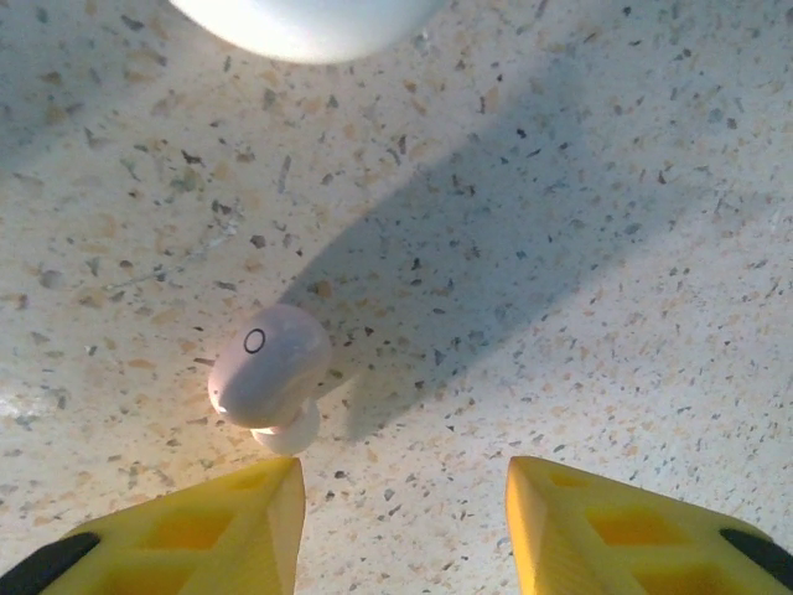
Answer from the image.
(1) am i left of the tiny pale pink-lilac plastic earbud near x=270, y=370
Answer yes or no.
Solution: no
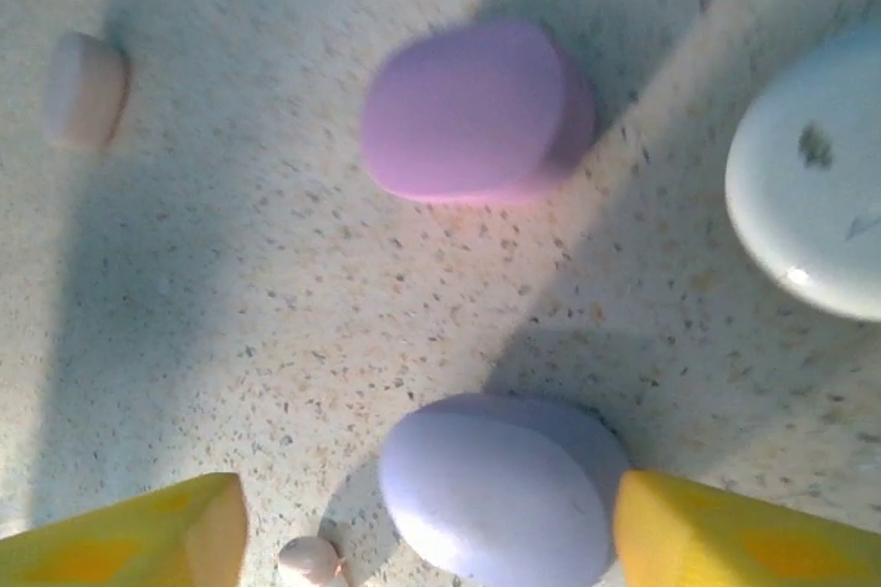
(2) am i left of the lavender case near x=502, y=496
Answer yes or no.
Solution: yes
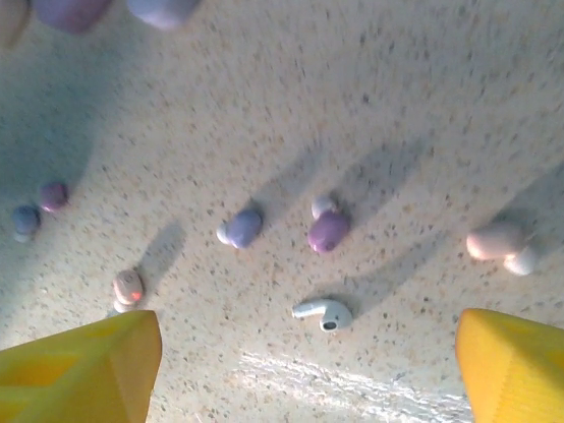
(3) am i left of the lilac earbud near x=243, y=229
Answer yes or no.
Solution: no
